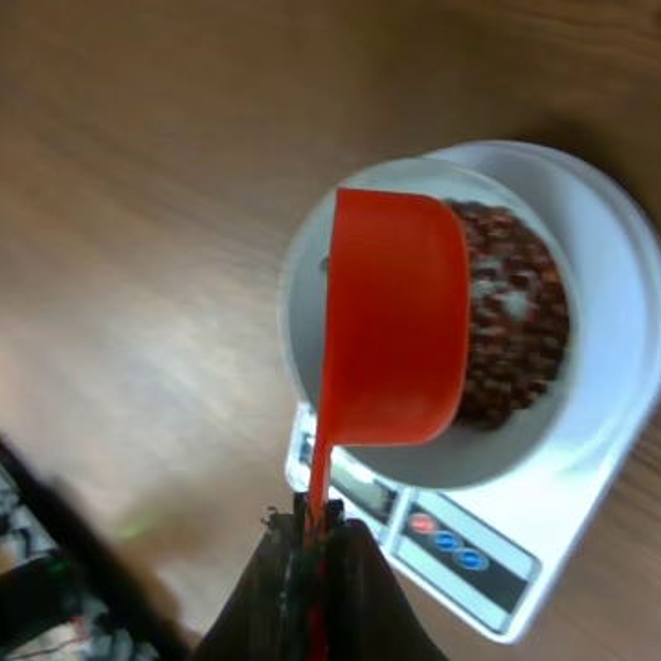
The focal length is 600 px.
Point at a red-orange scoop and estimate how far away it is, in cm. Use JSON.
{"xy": [397, 268], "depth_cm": 10.6}
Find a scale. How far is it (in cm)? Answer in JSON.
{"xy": [478, 540], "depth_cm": 28.4}
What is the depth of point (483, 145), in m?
0.240
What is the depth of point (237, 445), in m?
0.407
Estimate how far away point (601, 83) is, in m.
0.243
